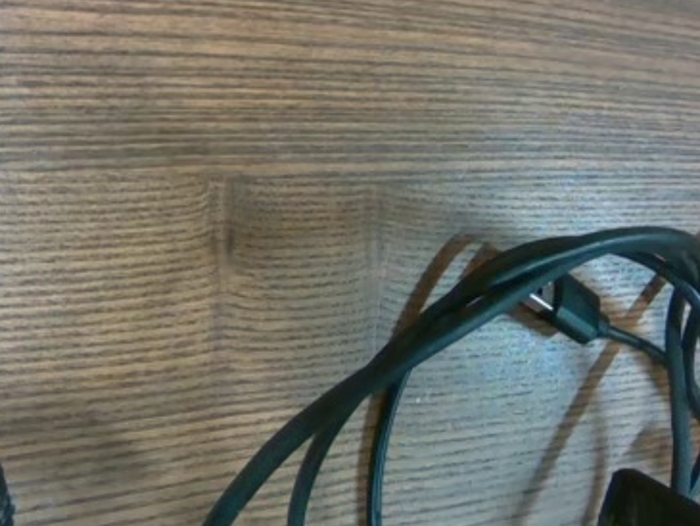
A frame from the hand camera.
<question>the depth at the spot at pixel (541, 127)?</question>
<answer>16.7 centimetres.</answer>
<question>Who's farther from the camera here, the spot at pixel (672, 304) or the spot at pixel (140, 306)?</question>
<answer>The spot at pixel (672, 304).</answer>
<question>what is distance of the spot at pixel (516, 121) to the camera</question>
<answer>16.3 centimetres.</answer>
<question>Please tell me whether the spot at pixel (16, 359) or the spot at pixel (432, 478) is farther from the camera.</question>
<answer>The spot at pixel (432, 478).</answer>
